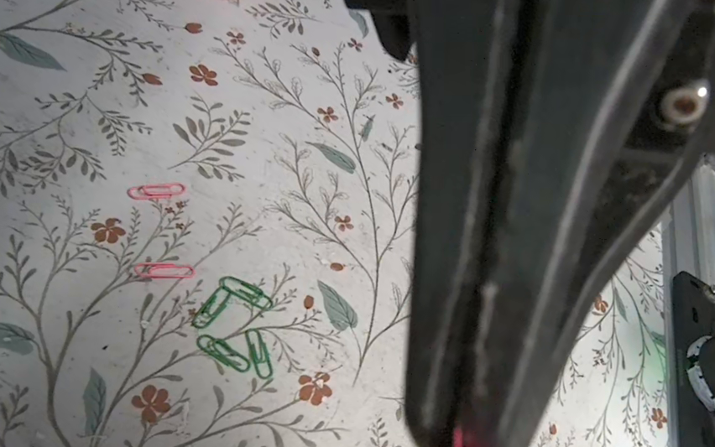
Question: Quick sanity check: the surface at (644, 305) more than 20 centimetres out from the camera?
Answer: yes

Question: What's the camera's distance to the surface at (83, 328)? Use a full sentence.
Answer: From where the picture was taken, the surface at (83, 328) is about 29 centimetres away.

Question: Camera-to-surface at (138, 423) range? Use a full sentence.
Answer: The distance from the camera to the surface at (138, 423) is 27 centimetres.

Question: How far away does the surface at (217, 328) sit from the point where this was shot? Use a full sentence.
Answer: The distance from the camera to the surface at (217, 328) comes out to 31 centimetres.

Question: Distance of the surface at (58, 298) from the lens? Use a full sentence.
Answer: The estimated depth of the surface at (58, 298) from the camera is 29 centimetres.

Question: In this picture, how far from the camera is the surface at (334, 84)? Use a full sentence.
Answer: The distance from the camera to the surface at (334, 84) comes out to 45 centimetres.

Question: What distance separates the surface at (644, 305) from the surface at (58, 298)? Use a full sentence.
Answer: Going straight from the surface at (644, 305) to the surface at (58, 298) covers 40 centimetres.

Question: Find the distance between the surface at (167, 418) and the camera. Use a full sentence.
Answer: In camera coordinates, the surface at (167, 418) has a depth of 27 centimetres.

